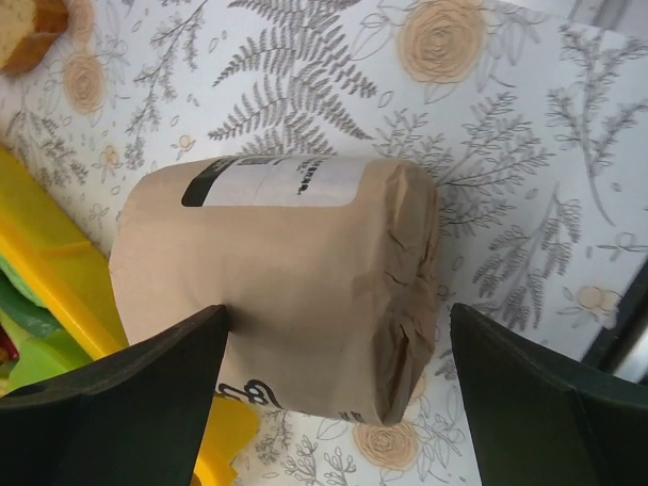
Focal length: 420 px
<question>How far must the end effector move forward until its tips are level with the yellow bin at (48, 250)? Measure in cm. Reply in plain English.</question>
<answer>Estimated 8.9 centimeters.</answer>
<question>Is the yellow bin to the gripper's left or to its right? Reply in plain English.</question>
<answer>The answer is left.</answer>
<question>Is the gripper pointing at the printed tan roll at (313, 247) tightly enough, meaning within 1.9 centimeters? Write 1 for yes and 0 for no.</question>
<answer>0</answer>
